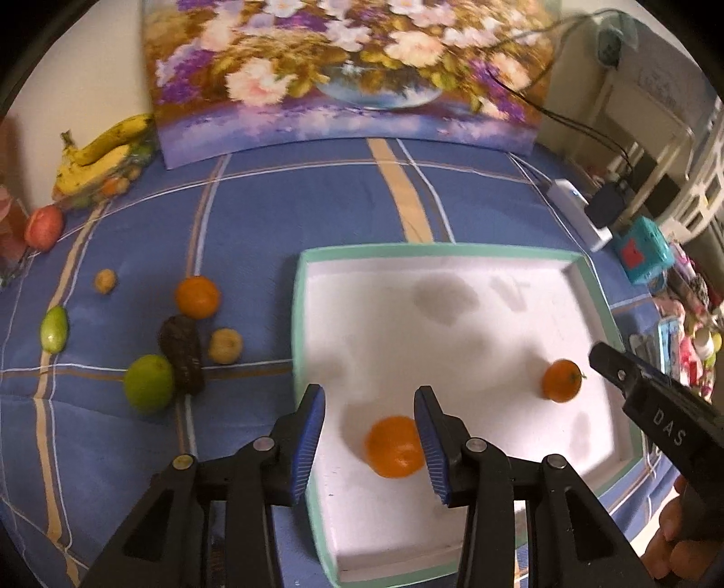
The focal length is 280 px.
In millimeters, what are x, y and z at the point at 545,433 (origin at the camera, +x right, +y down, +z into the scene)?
(147, 95, 178)

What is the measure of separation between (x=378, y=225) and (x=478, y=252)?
94 millimetres

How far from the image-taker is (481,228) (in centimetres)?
26.1

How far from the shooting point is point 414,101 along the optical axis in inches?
11.38

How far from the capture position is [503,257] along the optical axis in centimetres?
23.0

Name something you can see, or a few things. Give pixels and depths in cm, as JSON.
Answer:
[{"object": "round orange fruit", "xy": [394, 447], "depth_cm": 14.2}, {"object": "white green-rimmed tray", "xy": [457, 248], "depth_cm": 21.7}]

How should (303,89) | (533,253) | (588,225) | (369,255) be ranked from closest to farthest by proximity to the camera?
(369,255) → (533,253) → (303,89) → (588,225)

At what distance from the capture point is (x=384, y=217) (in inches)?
9.89

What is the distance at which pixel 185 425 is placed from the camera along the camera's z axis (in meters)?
0.16

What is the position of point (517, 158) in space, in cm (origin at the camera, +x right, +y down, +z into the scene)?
(25.7, -27.1, 36.1)

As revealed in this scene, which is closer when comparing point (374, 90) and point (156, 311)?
point (156, 311)

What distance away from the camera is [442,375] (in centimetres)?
19.5

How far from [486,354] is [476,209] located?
0.17 meters

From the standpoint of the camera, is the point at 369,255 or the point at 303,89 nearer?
the point at 369,255

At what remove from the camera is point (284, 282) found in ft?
0.71

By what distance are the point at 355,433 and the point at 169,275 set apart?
0.703 ft

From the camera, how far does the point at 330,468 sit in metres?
0.16

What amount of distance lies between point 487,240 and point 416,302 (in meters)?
0.11
